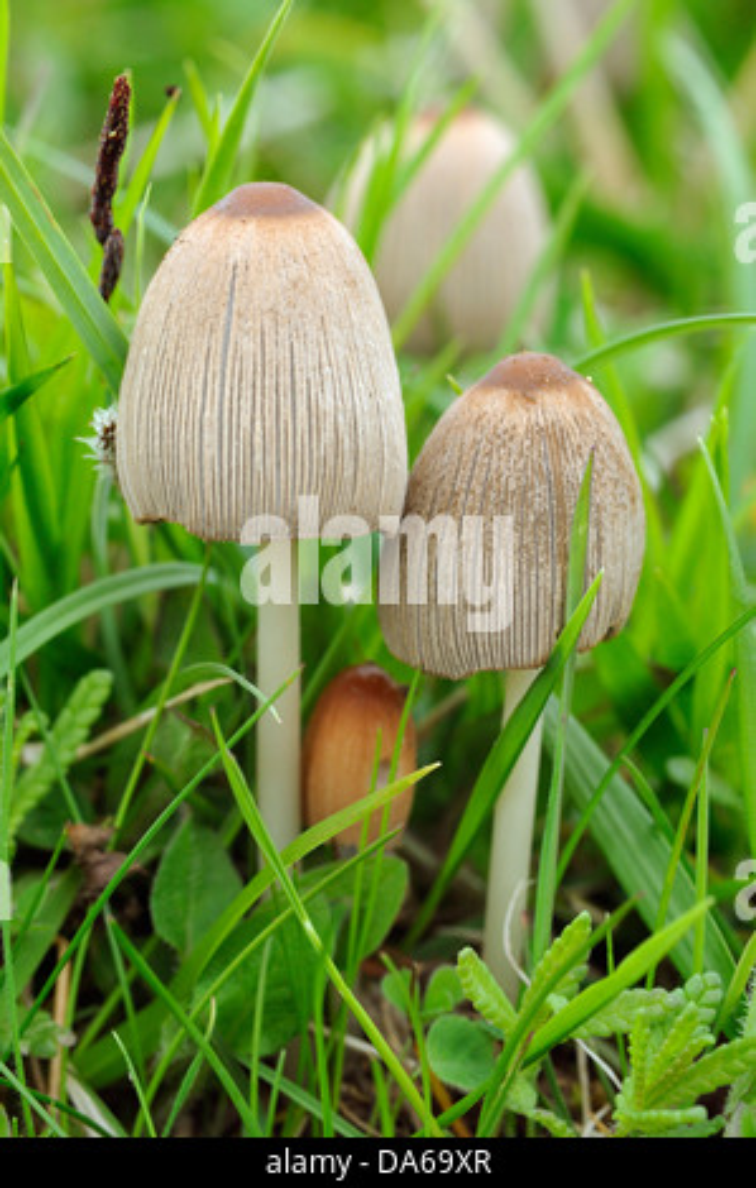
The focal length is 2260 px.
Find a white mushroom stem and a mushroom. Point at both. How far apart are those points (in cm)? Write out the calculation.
White mushroom stem: at (512, 850), depth ≈ 24.8 cm
Mushroom: at (264, 415), depth ≈ 21.7 cm
Difference across the image ≈ 5.2 cm
Depth difference = 24.8 − 21.7 = 3.1 cm
Total distance = √(difference across the image² + depth difference²) = √(5.2² + 3.1²) = 6.1 cm
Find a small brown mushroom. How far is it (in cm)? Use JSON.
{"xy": [512, 562], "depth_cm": 22.5}
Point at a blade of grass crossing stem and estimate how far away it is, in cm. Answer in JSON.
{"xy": [560, 731], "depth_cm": 22.4}
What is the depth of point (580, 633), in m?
0.23
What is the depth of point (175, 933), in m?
0.24
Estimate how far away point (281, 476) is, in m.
0.22
